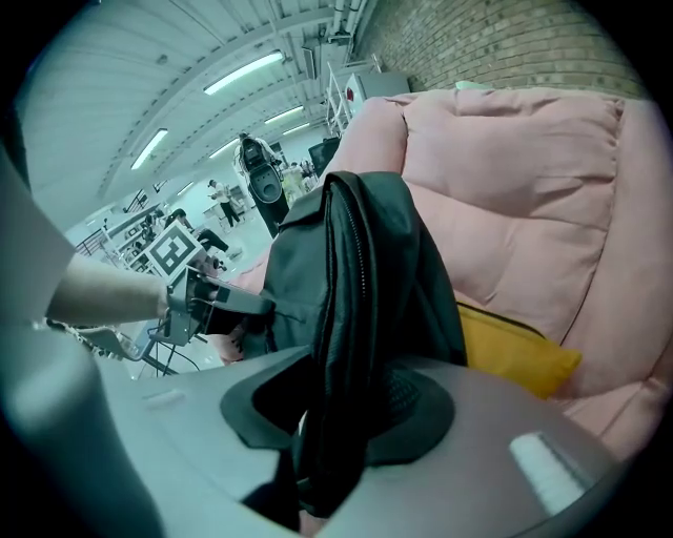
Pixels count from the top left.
How far off is the spot at (373,136) from whoever took this picture? I need it in cm. Use a full sentence.
=> The distance from the camera to the spot at (373,136) is 27.0 centimetres.
Find the distance between the backpack seen at (358,263) and the camera. I need it in cm. Use a full sentence.
=> The camera is separated from the backpack seen at (358,263) by 8.8 centimetres.
How far is the backpack seen at (358,263) located from the spot at (249,272)? I need it in cm. Use a full sentence.
=> The segment joining the backpack seen at (358,263) and the spot at (249,272) has a length of 30.3 centimetres.
